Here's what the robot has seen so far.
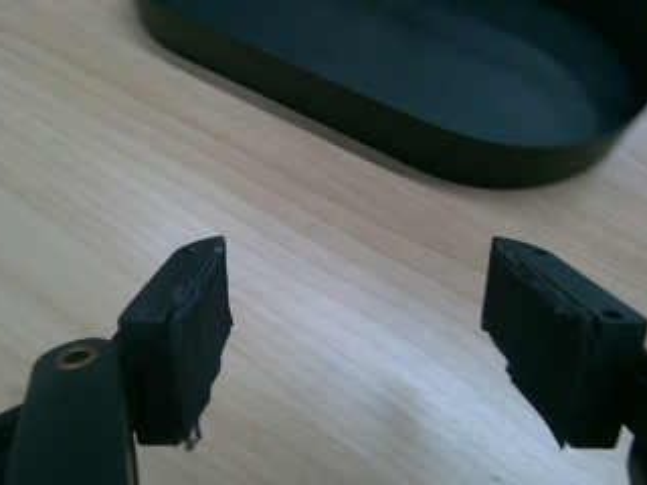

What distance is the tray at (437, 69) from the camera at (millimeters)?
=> Approximately 232 mm
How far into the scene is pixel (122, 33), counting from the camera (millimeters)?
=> Approximately 248 mm
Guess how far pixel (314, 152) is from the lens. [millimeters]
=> Approximately 206 mm
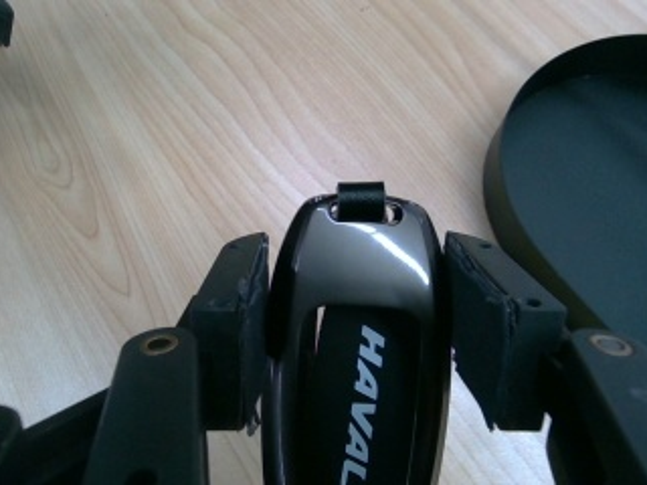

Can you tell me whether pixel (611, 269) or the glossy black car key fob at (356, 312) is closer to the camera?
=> The glossy black car key fob at (356, 312)
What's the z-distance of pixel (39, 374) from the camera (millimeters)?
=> Approximately 211 mm
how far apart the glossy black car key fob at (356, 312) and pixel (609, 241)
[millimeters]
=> Approximately 192 mm
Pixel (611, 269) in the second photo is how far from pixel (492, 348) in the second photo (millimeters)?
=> Approximately 179 mm
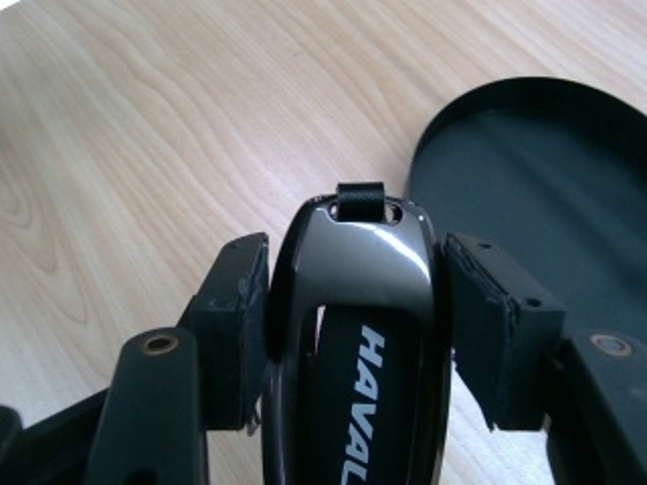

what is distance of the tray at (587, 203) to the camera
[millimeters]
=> Approximately 264 mm
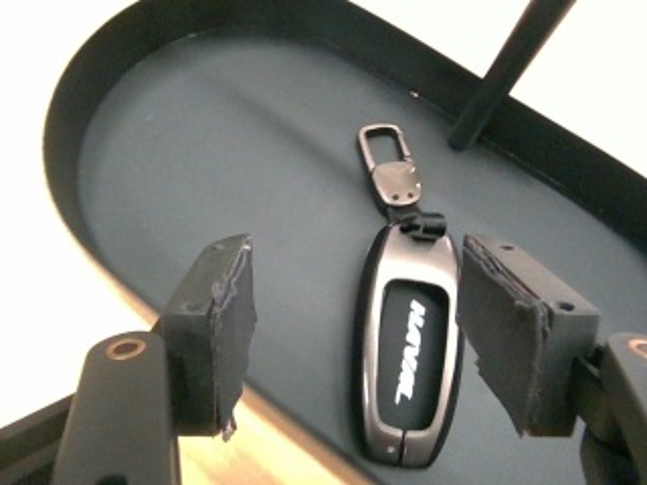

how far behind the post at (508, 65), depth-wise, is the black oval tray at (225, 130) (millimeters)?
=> Approximately 45 mm
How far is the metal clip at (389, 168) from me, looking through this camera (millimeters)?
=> Approximately 197 mm
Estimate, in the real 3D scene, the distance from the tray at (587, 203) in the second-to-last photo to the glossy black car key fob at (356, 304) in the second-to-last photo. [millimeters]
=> Approximately 236 mm
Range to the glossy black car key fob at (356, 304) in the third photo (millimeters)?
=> Approximately 87 mm
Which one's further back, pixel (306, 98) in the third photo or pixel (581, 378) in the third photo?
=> Pixel (306, 98) in the third photo
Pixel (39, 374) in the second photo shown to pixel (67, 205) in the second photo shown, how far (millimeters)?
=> Approximately 91 mm
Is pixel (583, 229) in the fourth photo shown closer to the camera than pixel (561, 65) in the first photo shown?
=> Yes
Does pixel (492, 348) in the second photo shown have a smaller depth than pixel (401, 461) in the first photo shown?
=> Yes
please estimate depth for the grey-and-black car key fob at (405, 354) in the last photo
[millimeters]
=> Approximately 158 mm
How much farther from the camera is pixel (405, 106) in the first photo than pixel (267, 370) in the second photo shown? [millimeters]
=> 130 mm
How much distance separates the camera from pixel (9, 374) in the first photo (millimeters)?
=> Approximately 158 mm
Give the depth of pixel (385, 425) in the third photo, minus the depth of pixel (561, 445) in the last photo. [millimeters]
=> -83 mm
